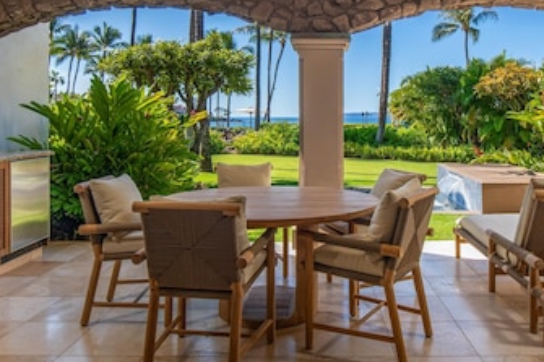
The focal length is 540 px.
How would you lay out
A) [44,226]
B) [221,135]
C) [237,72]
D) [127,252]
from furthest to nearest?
[221,135], [237,72], [44,226], [127,252]

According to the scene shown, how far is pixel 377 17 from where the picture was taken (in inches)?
206

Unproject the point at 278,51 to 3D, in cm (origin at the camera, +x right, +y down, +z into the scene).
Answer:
(31, -540, 2218)

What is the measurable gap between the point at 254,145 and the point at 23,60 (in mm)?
10841

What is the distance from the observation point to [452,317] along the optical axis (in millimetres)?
3387

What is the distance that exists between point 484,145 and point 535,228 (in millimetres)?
9963

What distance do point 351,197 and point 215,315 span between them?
3.75 ft

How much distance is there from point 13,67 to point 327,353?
5.15m

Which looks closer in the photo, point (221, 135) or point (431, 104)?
point (431, 104)

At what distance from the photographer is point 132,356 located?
2990 mm

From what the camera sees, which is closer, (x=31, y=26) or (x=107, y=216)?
(x=107, y=216)

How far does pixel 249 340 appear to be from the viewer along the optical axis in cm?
289

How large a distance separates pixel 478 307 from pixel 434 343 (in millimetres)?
717

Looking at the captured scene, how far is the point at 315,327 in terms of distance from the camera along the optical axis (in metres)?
3.00

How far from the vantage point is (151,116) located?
600 cm

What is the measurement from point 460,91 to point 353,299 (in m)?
10.3

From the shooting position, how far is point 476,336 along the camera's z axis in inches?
121

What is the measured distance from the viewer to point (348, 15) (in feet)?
17.2

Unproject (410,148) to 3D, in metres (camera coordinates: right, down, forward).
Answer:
(4.05, -0.96, 15.55)

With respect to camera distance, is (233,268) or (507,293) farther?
(507,293)

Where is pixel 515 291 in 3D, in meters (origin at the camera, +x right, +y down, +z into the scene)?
(1.77, 0.79, 3.87)

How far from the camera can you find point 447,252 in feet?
16.6

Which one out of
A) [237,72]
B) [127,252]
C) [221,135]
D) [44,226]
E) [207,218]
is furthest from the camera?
[221,135]
